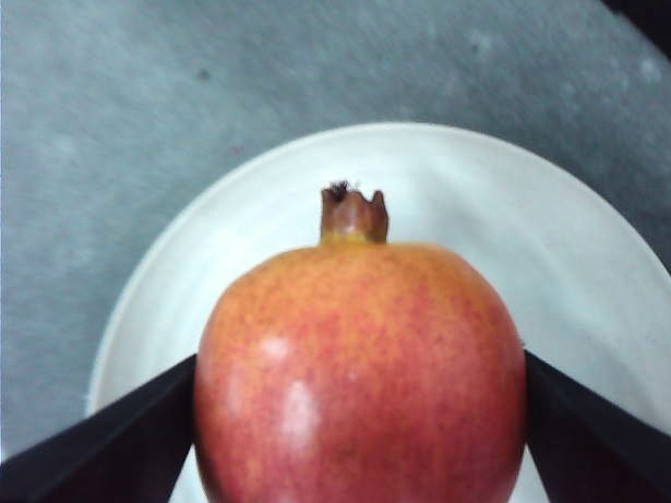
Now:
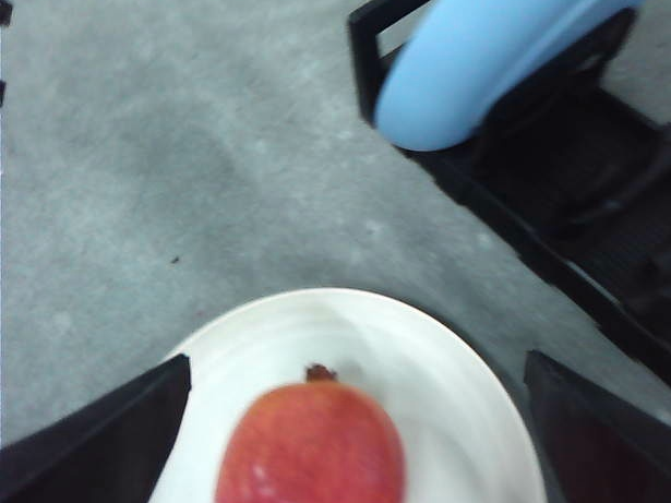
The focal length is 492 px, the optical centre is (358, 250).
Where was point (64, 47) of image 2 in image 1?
out of view
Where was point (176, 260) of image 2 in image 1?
[204, 75]
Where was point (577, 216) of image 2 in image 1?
out of view
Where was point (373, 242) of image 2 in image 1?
[479, 64]
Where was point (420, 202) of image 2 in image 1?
[556, 6]
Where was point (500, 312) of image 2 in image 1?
[660, 176]
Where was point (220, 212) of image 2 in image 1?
[264, 9]
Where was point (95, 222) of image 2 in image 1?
[100, 17]
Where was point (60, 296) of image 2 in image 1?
[60, 114]
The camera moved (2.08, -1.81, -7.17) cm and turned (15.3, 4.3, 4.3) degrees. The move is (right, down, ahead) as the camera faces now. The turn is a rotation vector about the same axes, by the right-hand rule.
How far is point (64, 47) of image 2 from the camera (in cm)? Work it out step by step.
In image 1: out of view, so can't triangulate
Estimated depth ≈ 39.6 cm
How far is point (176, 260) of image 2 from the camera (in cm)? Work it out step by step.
In image 1: (204, 75)
Lens distortion: small
Without the rotation = (204, 75) rotated by (-15.3, -4.3, -4.3) degrees = (164, 223)
Shift in y = 223 − 260 = -37 px
Pixels from centre = 223 − 250 = -27 px
Depth = (focal length × move down − pixels from centre × move ahead) / shift = (492 × (-1.81) − (-27) × (-7.17)) / (-37) = (-890.52 − 193.59) / (-37) = -1084.11 / (-37) = 29.3 cm
